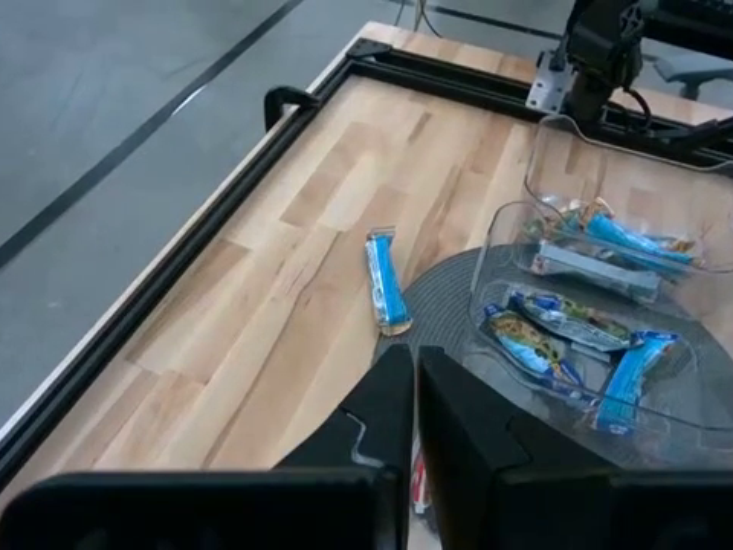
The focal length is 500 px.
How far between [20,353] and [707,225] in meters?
1.64

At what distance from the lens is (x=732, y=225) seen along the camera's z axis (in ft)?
2.04

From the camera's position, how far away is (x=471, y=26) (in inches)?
105.87

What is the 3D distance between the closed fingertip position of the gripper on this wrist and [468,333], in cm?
40.9

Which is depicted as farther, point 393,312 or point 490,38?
point 490,38

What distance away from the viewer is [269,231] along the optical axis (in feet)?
1.91

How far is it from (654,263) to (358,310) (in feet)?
1.00

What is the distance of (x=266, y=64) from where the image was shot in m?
2.34

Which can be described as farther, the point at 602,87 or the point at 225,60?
the point at 225,60

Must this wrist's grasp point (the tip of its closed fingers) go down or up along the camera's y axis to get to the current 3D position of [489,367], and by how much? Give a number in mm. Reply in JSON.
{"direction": "down", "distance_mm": 70}

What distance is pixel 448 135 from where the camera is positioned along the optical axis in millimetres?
711

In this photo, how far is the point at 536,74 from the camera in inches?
30.36

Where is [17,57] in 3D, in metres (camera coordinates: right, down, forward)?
(-1.621, -1.011, 2.291)

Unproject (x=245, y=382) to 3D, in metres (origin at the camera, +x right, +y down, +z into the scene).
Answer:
(-0.114, 0.101, 0.464)

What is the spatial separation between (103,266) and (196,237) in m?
1.22

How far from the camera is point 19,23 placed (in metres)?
2.46

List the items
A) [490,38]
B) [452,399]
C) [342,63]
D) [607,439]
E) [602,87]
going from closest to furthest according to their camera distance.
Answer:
1. [452,399]
2. [607,439]
3. [602,87]
4. [342,63]
5. [490,38]

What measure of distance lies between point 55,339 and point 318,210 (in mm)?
1200

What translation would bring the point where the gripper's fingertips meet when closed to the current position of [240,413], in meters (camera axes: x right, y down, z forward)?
(-0.125, 0.105, 0.336)

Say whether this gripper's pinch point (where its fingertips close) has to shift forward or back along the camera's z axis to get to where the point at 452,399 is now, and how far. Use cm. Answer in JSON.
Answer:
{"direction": "back", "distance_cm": 3.1}

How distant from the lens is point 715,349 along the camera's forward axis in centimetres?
50.5

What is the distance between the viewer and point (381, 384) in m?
0.08

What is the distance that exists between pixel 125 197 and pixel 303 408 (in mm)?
1606

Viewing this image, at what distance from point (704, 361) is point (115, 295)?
1.51 metres

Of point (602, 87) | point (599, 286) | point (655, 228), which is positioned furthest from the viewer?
point (602, 87)

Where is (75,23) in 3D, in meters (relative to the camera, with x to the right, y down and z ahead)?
(-1.468, -1.267, 2.489)

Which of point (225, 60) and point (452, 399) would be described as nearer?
point (452, 399)
